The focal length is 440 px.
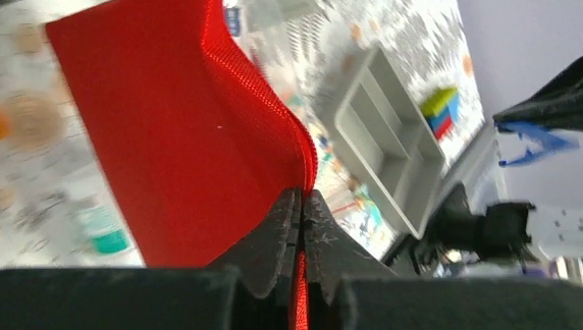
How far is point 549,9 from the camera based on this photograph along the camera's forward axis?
717mm

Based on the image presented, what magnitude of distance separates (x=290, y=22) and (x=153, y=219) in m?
0.327

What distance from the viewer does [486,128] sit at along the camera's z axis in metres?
0.865

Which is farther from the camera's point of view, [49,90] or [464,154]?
[464,154]

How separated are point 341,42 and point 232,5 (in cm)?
20.7

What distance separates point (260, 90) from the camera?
15.1cm

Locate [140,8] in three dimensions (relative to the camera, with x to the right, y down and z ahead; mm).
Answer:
(-61, -63, 175)

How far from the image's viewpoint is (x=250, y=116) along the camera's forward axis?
153 millimetres

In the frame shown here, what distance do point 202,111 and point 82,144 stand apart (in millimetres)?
189

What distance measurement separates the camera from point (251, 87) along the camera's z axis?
15.1 cm

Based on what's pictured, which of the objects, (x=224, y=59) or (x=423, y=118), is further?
(x=423, y=118)

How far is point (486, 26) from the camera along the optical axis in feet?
2.602

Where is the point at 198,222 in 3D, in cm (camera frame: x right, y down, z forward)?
(-3.8, 2.3, 18.3)

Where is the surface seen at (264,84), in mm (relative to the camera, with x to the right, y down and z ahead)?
(-9, -28, 153)

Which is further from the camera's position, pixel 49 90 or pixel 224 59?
pixel 49 90

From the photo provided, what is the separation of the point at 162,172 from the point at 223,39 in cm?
6.5

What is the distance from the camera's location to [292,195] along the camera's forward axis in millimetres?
135

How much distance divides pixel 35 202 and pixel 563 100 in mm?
331

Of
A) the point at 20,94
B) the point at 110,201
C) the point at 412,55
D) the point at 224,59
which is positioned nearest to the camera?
the point at 224,59

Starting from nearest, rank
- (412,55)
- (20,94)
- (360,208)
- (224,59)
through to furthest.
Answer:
(224,59) → (20,94) → (360,208) → (412,55)

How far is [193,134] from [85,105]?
73mm

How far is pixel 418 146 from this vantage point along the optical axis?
2.131 feet

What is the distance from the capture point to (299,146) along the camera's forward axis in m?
0.144
